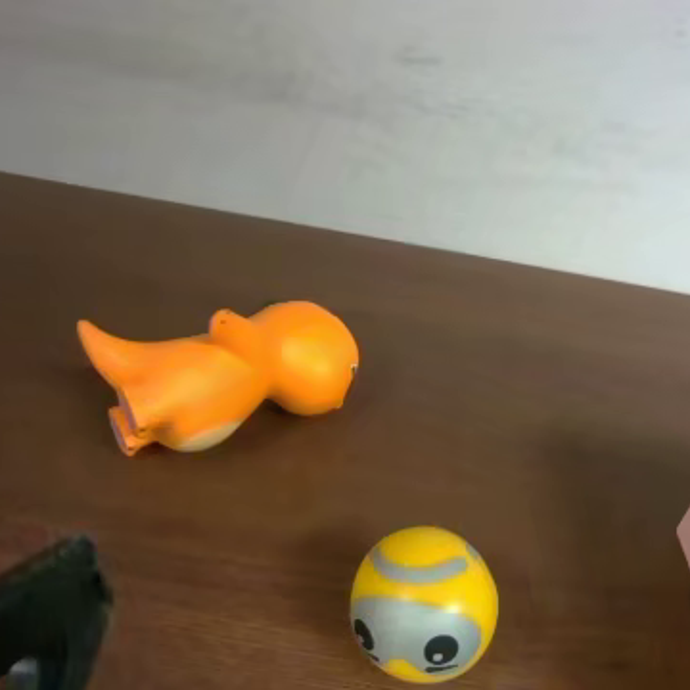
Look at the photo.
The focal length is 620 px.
Relative to my fingertips, how far to the side is the orange dinosaur at column 223, row 376, in centimetres?
Answer:
Left: 9.4 cm.
After a 10 cm push forward along its pointing axis, is the end effector still shy of the orange dinosaur at column 223, row 376? Return a boolean.
Answer:
True
